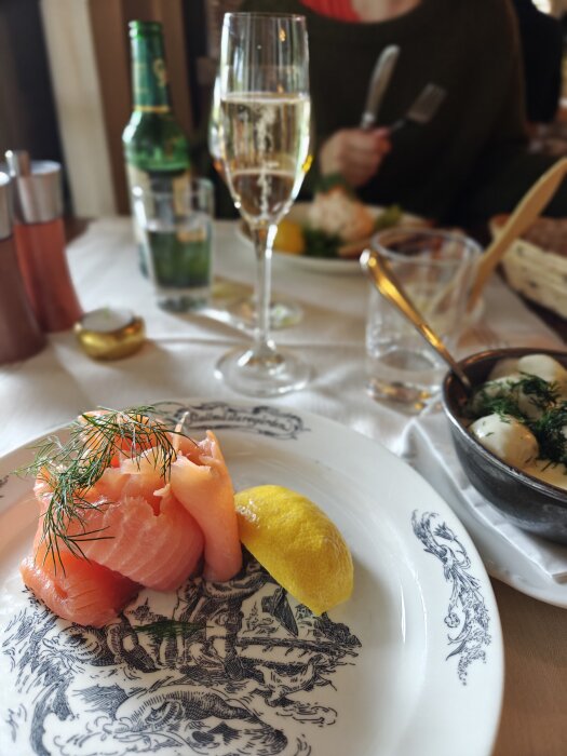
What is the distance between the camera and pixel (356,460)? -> about 474 mm
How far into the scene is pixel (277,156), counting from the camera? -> about 537 mm
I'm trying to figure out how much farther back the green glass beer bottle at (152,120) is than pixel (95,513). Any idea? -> about 275 mm
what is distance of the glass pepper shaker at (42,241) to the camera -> about 605 mm
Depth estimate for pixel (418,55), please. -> about 1003 mm
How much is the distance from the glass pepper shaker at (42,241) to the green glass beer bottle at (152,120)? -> about 162 mm
